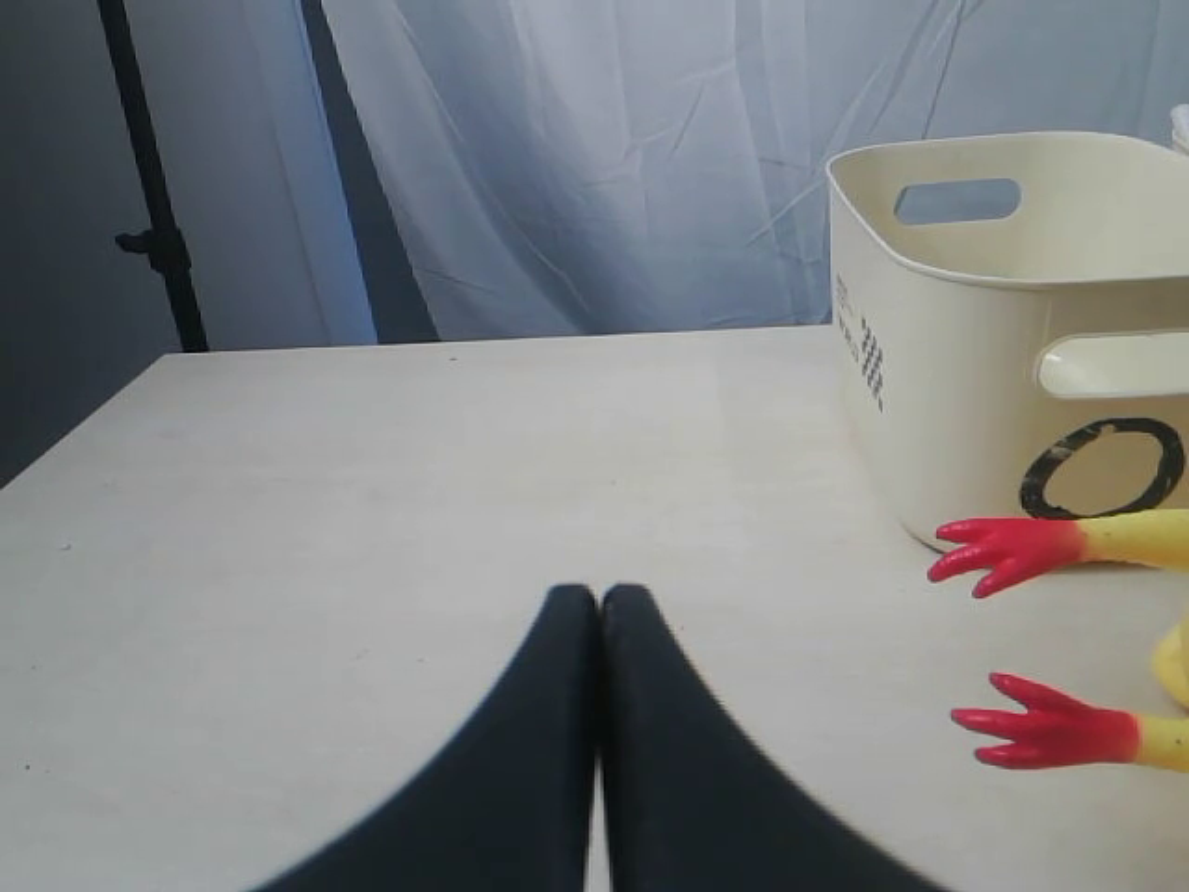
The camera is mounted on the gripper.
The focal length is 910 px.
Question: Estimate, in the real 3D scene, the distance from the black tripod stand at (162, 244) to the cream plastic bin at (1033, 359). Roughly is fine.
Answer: roughly 699mm

